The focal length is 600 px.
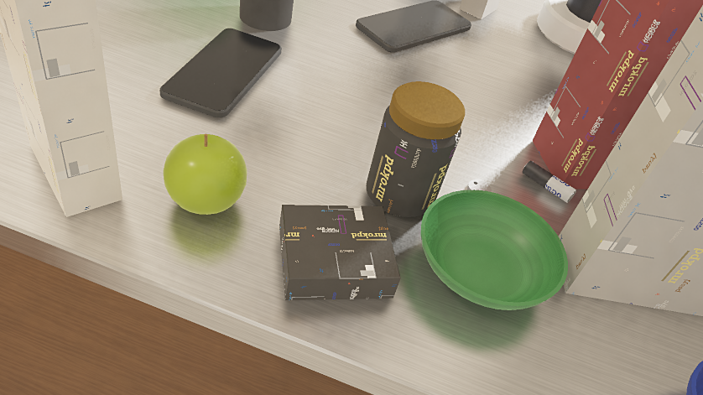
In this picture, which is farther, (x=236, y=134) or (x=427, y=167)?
(x=236, y=134)

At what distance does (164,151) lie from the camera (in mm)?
505

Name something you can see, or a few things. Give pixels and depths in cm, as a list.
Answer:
- jar (414,148): 44.0 cm
- bowl (493,250): 48.3 cm
- phone (413,25): 72.3 cm
- battery (549,181): 54.7 cm

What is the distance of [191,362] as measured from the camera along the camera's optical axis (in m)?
1.20

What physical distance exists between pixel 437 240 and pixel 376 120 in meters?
0.17

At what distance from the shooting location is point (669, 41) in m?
0.46

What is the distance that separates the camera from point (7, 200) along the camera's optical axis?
1.441ft

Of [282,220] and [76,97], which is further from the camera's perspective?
[282,220]

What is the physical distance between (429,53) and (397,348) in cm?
40.4

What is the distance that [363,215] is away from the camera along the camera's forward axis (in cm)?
45.5

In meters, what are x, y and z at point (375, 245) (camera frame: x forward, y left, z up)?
(0.436, -0.018, -0.035)

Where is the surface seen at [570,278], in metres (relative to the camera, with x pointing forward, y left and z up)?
(0.463, -0.171, -0.063)

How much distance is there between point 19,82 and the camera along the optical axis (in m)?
0.41

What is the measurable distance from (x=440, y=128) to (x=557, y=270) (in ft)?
0.46

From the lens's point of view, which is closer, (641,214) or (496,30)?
(641,214)

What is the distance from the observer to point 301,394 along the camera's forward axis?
3.918 feet

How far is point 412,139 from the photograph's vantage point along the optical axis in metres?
0.44

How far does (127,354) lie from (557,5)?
100.3 centimetres
